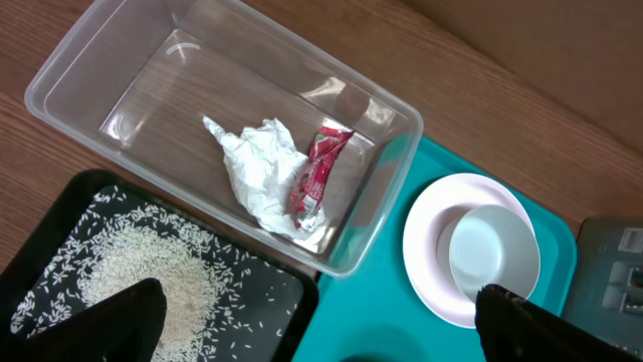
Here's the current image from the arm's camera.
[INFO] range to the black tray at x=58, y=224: 32.5 centimeters
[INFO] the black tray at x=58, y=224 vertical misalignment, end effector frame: 10.9 centimeters down
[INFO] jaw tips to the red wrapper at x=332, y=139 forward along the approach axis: 30.9 centimeters
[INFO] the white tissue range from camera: 34.6 centimeters
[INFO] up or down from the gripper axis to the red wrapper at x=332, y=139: down
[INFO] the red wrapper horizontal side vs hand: right
